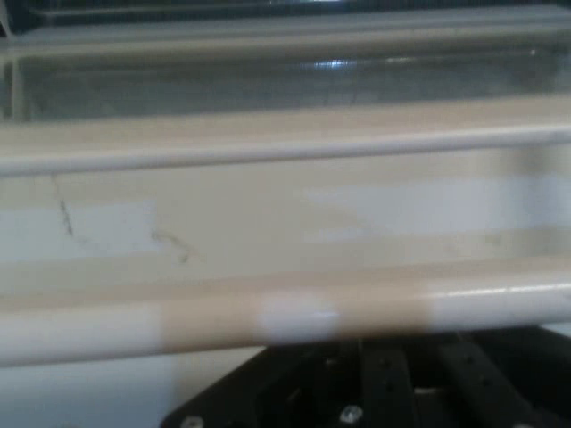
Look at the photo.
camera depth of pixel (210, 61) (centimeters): 39.0
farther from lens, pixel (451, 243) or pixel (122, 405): pixel (451, 243)
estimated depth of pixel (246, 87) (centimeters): 39.3
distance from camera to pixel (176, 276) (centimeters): 32.2
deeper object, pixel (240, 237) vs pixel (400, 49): pixel (400, 49)
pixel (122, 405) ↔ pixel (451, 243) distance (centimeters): 20.3
